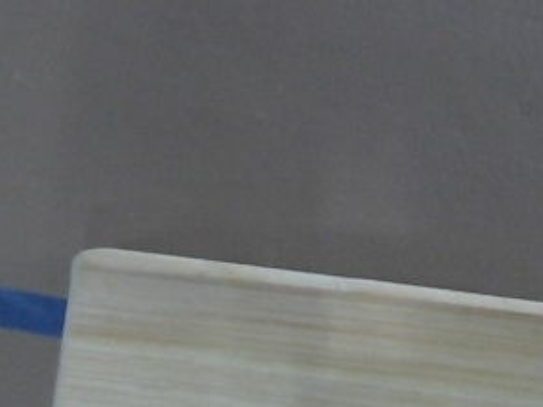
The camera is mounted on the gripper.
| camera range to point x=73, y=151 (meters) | 0.24 |
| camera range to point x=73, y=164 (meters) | 0.24 |
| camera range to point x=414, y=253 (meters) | 0.22 |
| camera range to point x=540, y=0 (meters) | 0.22 |
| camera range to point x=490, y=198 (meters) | 0.22 |
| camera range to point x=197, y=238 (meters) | 0.23 |
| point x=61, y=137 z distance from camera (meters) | 0.24 |
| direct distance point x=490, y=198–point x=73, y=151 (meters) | 0.11 |
